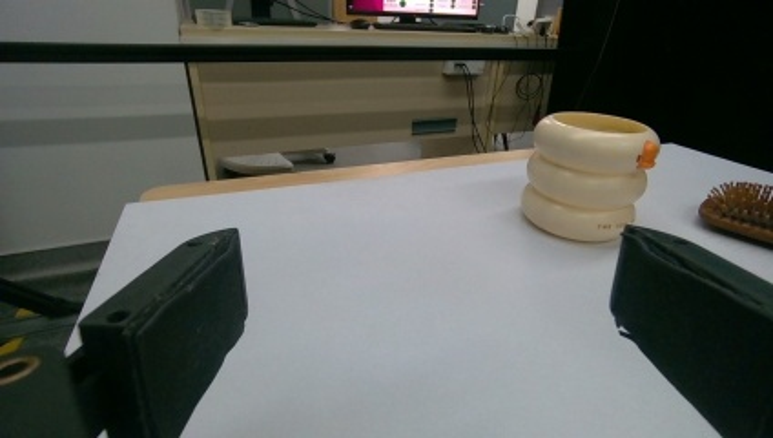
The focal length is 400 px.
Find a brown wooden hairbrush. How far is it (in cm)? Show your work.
Pixel: (737, 207)
Endpoints: (733, 233), (747, 184)
Size in pixels = √((747 − 733)² + (233 − 184)²) = 51 px
Actual size ≈ 5.0 cm
Distance = focal length × actual size / size in pixels = 400 × 5.0 / 51 = 39.2 cm
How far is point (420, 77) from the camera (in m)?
1.534
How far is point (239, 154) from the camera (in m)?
1.442
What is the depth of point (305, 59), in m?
1.083
